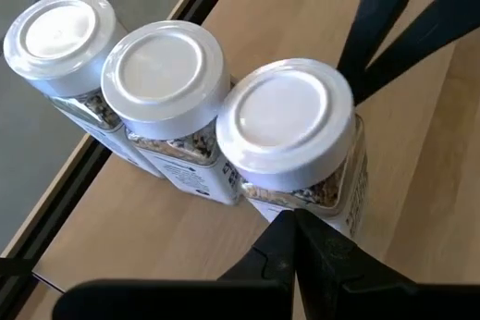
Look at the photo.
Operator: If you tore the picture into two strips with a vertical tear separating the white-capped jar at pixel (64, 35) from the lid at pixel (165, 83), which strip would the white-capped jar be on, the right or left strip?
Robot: left
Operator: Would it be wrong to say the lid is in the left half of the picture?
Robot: no
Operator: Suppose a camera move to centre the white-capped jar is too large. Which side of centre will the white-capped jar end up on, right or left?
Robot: right
